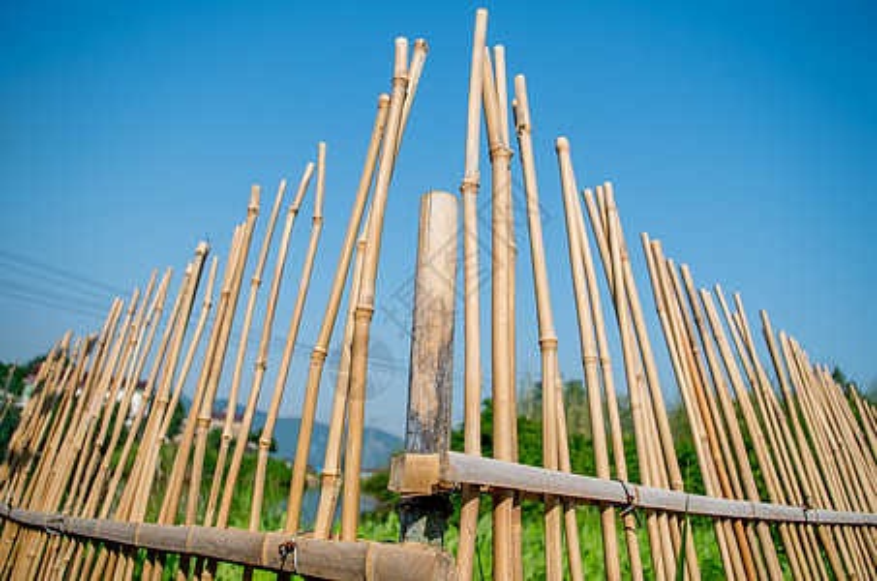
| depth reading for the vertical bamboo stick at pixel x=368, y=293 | 4 ft. |
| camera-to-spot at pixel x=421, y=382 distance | 4 ft. |
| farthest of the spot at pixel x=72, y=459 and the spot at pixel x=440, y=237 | The spot at pixel x=72, y=459. |
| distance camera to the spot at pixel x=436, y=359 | 4 ft. |
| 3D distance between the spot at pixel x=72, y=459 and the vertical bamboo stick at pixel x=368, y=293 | 4 ft. |
